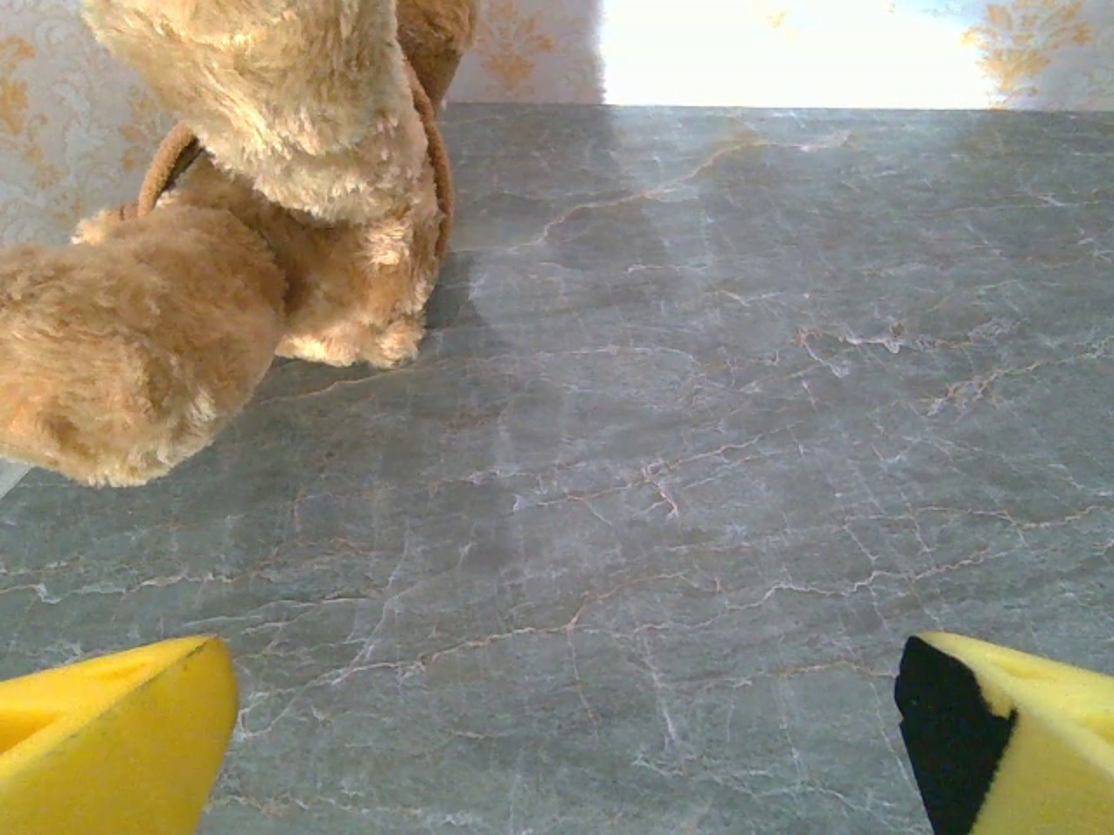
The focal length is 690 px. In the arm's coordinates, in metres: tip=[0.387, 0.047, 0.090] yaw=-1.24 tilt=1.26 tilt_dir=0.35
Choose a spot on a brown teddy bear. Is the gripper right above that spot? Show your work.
Brown teddy bear: at (227, 228)
Where the gripper would land: below the image
Gap right in the image ~ -0.100 m
Gap up in the image ~ 0.143 m
Image right, in the arm's axes = (cos(yaw), sin(yaw)) = (cos(-1.24), sin(-1.24)) = (0.325, -0.946)
Image up, in the arm's axes = (-sin(yaw), cos(yaw)) = (0.946, 0.325)
Move = gap right * image right + gap up * image up = -0.100 * (0.325, -0.946) + 0.143 * (0.946, 0.325) = (0.103, 0.141) m
New position = tip + move = (0.387, 0.047) + (0.103, 0.141) = (0.490, 0.188) m
Length of the move = sqrt(0.103**2 + 0.141**2) = 0.175 m
Lined up (within 0.02 m)? 0.175 >= 0.02, so no
